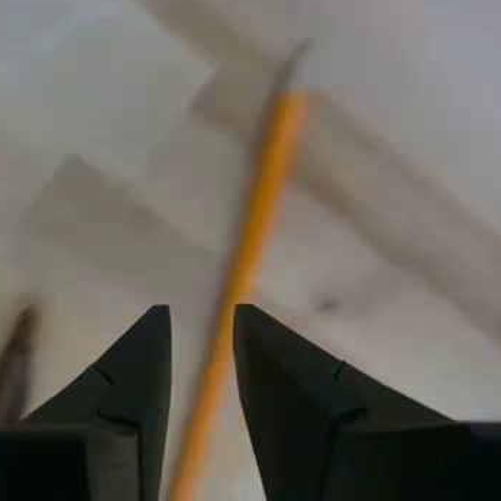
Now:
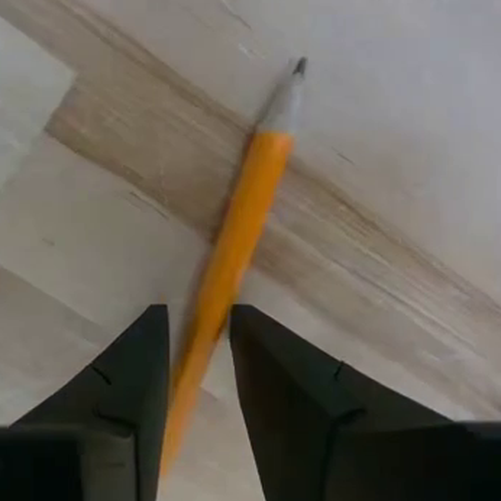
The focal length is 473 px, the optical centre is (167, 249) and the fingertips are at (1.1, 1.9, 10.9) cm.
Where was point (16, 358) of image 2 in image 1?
[143, 281]
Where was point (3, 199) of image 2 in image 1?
[153, 157]
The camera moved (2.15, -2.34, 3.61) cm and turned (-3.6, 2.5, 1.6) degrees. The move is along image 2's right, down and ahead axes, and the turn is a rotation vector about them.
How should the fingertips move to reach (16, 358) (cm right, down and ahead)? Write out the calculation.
Same point in image 1: (143, 281)
Lens distortion: small
Without the rotation = (143, 281) rotated by (3.6, -2.5, -1.6) degrees = (123, 252)
Parallax in x = 123 - 16 = 107 px
Pixels from centre = 123 - 167 = -44 px
Depth = (focal length * move right - pixels from centre * move ahead) / parallax = (473 * 2.15 - (-44) * 3.61) / 107 = (1016.95 - (-158.84)) / 107 = 1175.79 / 107 = 11.0 cm
Right of the camera = (x - centre x) * depth / focal length = (16 - 167) * 11.0 / 473 = -3.5 cm
Down from the camera = (y - centre y) * depth / focal length = (358 - 249) * 11.0 / 473 = 2.5 cm
Offset = (right, down, depth) - fingertips = (-3.5, 2.5, 11.0) - (1.1, 1.9, 10.9) = (-4.6, 0.6, 0.1) cm
Between the fingers? maybe
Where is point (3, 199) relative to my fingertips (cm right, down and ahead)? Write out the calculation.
Same point in image 1: (153, 157)
Lens distortion: small
Without the rotation = (153, 157) rotated by (3.6, -2.5, -1.6) degrees = (129, 126)
Parallax in x = 129 - 3 = 126 px
Pixels from centre = 129 - 167 = -38 px
Depth = (focal length * move right - pixels from centre * move ahead) / parallax = (473 * 2.15 - (-38) * 3.61) / 126 = (1016.95 - (-137.18)) / 126 = 1154.13 / 126 = 9.2 cm
Right of the camera = (x - centre x) * depth / focal length = (3 - 167) * 9.2 / 473 = -3.2 cm
Down from the camera = (y - centre y) * depth / focal length = (199 - 249) * 9.2 / 473 = -1.0 cm
Offset = (right, down, depth) - fingertips = (-3.2, -1.0, 9.2) - (1.1, 1.9, 10.9) = (-4.3, -2.9, -1.7) cm
Between the fingers? no
